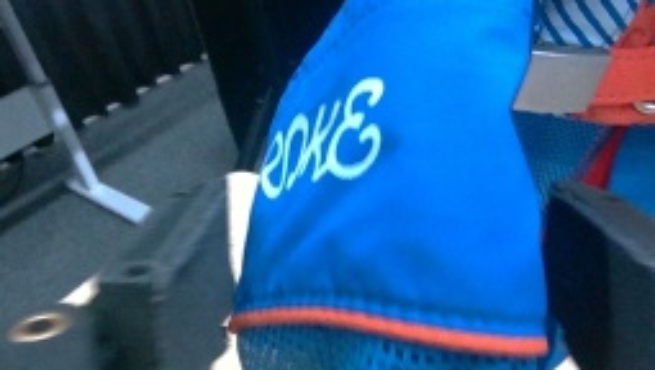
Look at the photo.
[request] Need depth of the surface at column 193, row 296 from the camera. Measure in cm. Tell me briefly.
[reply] In this image, the depth of the surface at column 193, row 296 is roughly 9.4 centimeters.
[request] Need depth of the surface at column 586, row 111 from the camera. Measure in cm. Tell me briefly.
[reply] In this image, the depth of the surface at column 586, row 111 is roughly 13.1 centimeters.
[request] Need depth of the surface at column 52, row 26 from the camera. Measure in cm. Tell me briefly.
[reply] In this image, the depth of the surface at column 52, row 26 is roughly 203.5 centimeters.
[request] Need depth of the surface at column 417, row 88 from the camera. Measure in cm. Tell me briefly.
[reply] In this image, the depth of the surface at column 417, row 88 is roughly 6.7 centimeters.
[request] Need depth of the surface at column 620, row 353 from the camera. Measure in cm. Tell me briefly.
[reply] In this image, the depth of the surface at column 620, row 353 is roughly 9.0 centimeters.
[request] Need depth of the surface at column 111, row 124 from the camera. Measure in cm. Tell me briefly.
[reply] In this image, the depth of the surface at column 111, row 124 is roughly 226.6 centimeters.
